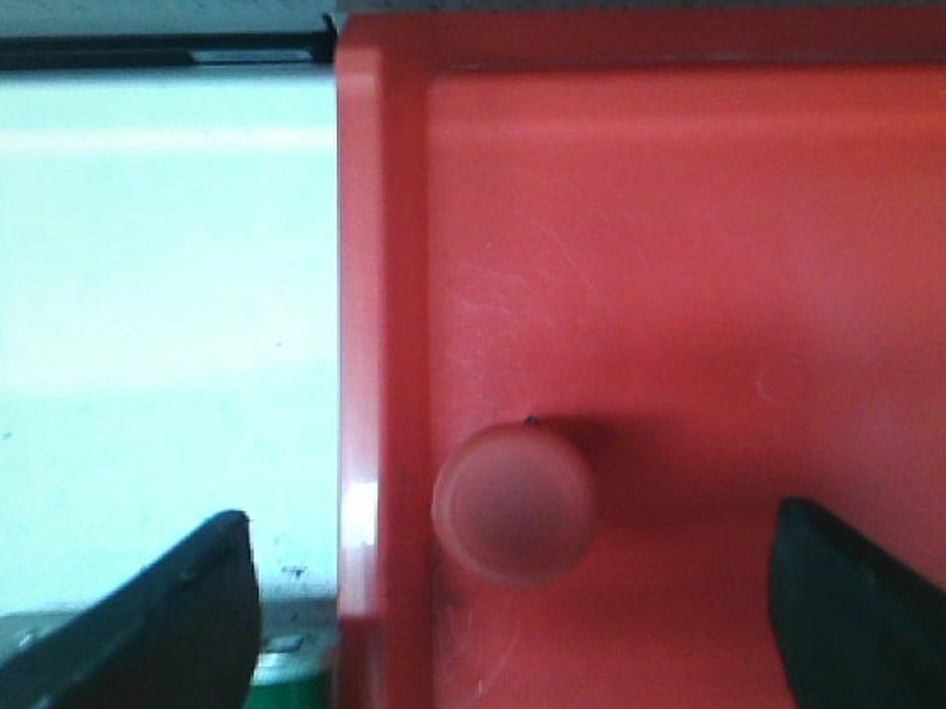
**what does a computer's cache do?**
it keeps recently or often used data close by so it can be fetched faster.

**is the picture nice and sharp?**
no, it's rather soft and blurry.

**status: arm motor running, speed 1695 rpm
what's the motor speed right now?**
1695 rpm

**The distance from the gripper fingertips to the red tray at pixel (737,210) is what? Use cm.**
18.8

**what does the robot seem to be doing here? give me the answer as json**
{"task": "reaching toward a small round object with the gripper", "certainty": "likely"}

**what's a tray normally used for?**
holding or carrying things

